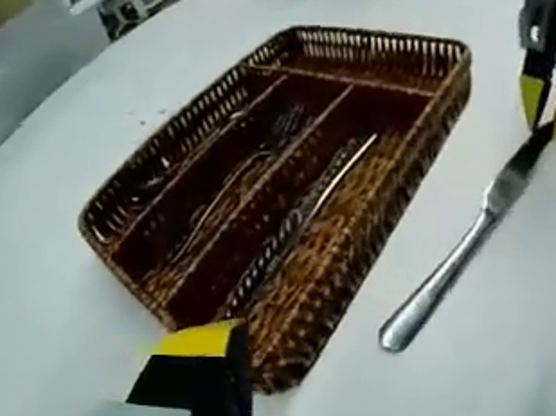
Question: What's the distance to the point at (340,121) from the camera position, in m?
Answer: ~0.329m

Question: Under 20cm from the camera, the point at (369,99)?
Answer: No

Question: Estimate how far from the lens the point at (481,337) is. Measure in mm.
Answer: ~195mm

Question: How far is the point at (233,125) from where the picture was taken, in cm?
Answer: ~35.2cm

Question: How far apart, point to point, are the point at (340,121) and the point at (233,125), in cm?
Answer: ~10.2cm

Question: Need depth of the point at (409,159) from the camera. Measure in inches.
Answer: ~10.2in

